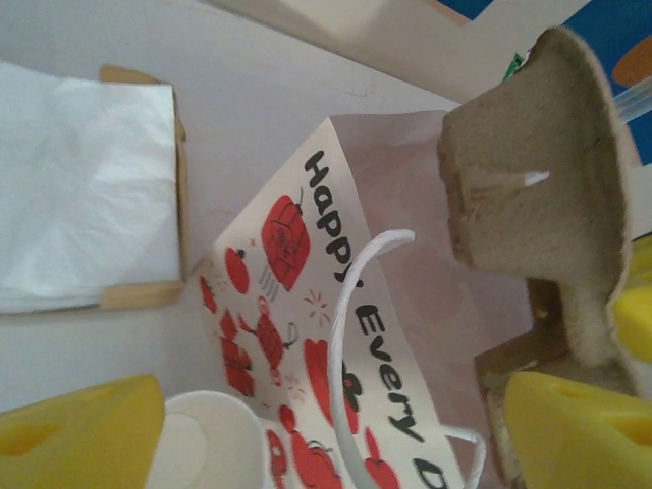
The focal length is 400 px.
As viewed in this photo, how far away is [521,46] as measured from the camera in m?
0.636

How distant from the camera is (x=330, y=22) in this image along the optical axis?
58.2cm

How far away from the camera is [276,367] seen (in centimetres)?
27.7

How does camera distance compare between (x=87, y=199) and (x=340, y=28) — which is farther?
(x=340, y=28)

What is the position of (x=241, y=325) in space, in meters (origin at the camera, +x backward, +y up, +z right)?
(-0.313, -0.064, -0.066)

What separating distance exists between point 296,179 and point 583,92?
128mm

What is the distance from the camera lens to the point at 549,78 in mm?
130

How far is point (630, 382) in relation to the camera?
13.3 cm

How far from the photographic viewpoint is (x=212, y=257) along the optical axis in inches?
13.06

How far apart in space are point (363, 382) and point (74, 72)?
41.9 centimetres

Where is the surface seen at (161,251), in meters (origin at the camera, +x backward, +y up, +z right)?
(-0.359, -0.006, -0.148)

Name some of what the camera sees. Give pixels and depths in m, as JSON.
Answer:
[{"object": "cup", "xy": [204, 443], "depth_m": 0.328}]

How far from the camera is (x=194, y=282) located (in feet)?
1.274

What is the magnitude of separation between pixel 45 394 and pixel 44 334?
46mm

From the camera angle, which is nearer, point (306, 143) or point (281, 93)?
point (306, 143)

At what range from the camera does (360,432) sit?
20.7 cm

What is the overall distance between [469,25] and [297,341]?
1.881 ft

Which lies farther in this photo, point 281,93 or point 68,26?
point 281,93
